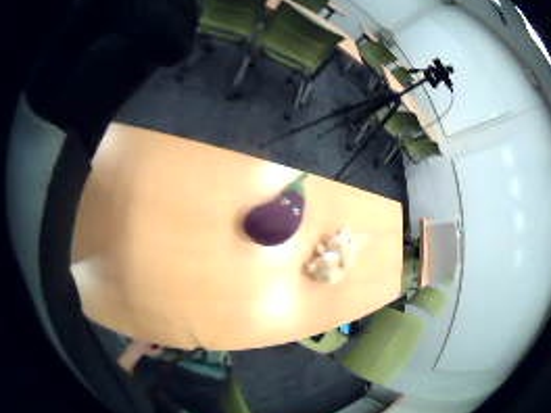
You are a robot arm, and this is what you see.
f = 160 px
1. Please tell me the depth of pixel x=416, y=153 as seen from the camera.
154.2 cm.
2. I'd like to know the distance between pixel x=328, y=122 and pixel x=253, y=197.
162.8 cm.
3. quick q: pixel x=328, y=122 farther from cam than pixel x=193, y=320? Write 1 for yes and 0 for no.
1
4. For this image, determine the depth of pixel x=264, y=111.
122.5 cm.
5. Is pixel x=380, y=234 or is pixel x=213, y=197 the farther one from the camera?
Pixel x=380, y=234.
